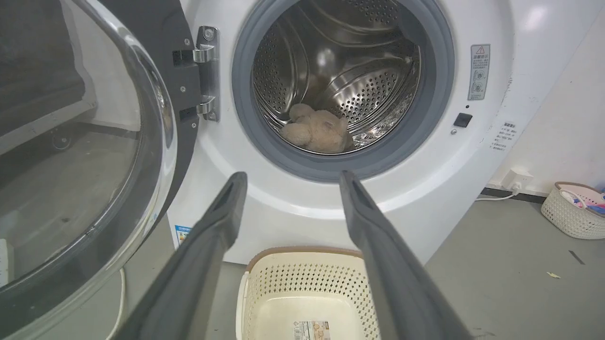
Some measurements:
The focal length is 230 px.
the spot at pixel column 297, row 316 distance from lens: 520 millimetres
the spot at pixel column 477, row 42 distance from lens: 309 millimetres
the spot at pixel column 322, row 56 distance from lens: 674 millimetres
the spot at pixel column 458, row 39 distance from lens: 309 millimetres
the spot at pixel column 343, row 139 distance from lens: 612 millimetres
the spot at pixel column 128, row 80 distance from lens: 202 millimetres
